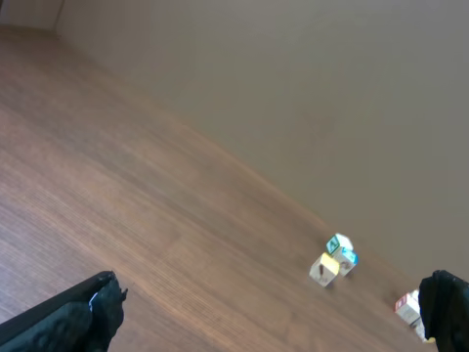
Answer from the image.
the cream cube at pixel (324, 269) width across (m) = 0.033
